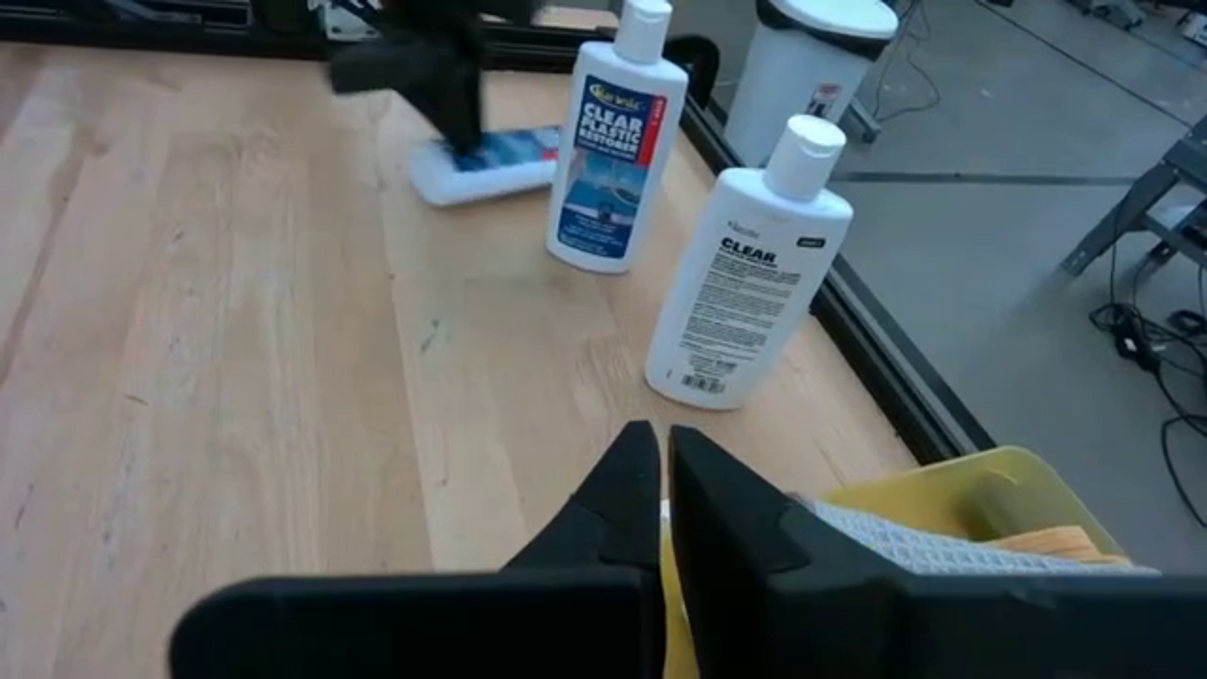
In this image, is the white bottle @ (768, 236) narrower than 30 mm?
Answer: No
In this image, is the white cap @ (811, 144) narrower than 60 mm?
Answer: Yes
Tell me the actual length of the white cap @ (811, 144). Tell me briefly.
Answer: 36 mm or so.
